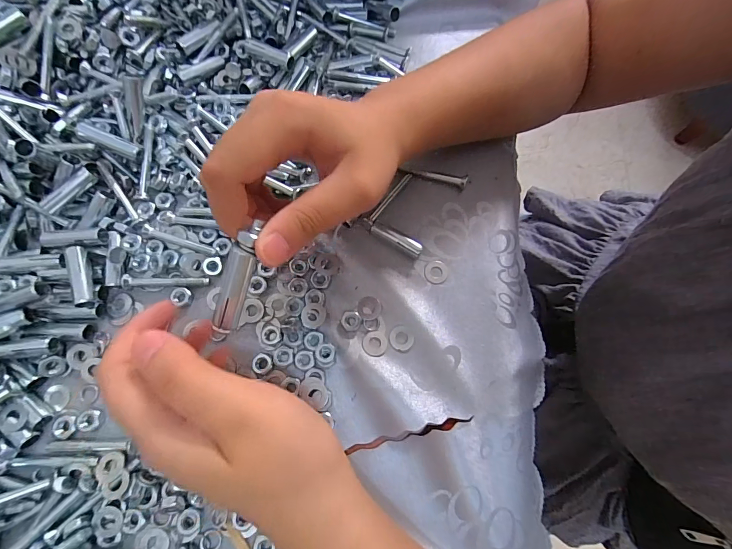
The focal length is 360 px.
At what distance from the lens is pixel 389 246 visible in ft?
0.859

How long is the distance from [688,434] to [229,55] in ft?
1.437

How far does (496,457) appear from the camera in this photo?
223 millimetres

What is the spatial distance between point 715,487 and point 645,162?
1.268m

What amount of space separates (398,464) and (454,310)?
10.6 centimetres

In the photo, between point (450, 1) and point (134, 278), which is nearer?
point (134, 278)

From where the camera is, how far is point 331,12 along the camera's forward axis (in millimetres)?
305

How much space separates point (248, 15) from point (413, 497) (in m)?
0.379

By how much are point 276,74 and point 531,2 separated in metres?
0.243

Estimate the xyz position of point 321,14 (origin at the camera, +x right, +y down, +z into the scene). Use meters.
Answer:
(-0.037, -0.218, 0.298)

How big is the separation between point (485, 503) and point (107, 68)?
15.80 inches

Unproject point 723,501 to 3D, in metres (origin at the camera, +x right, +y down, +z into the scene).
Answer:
(0.204, 0.129, 0.203)

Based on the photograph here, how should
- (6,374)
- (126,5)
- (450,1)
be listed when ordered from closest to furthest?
(6,374) < (126,5) < (450,1)

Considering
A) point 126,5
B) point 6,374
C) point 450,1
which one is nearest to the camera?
point 6,374

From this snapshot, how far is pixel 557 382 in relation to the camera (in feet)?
1.239

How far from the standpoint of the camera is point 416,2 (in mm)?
315

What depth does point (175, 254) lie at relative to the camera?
251mm

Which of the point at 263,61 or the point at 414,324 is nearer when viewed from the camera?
the point at 414,324

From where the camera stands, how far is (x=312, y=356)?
23.5cm

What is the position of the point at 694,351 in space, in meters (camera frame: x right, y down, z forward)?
(0.211, 0.049, 0.228)

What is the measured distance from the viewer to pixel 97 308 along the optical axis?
0.235m

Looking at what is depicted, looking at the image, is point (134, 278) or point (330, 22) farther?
point (330, 22)

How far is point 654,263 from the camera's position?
0.833 ft
